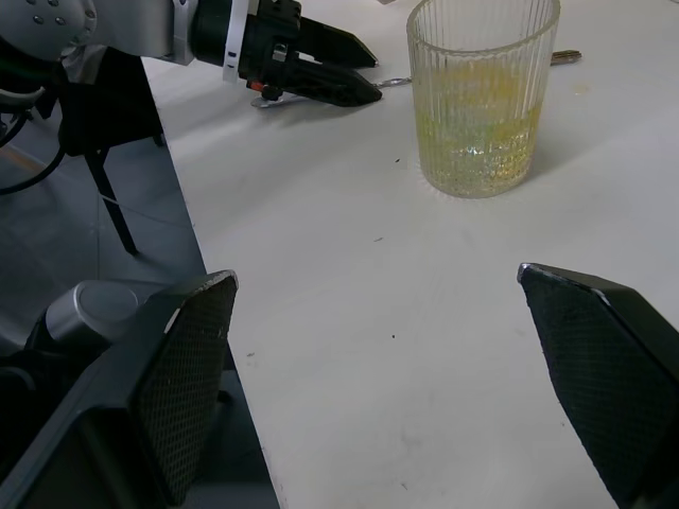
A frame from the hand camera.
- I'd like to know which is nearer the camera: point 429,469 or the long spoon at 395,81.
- Point 429,469
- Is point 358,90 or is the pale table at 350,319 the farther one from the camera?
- Point 358,90
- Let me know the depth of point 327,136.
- 30.0 cm
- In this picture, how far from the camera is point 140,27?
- 27.3 cm
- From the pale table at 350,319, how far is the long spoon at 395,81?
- 19.8 cm
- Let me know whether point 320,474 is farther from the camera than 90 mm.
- Yes
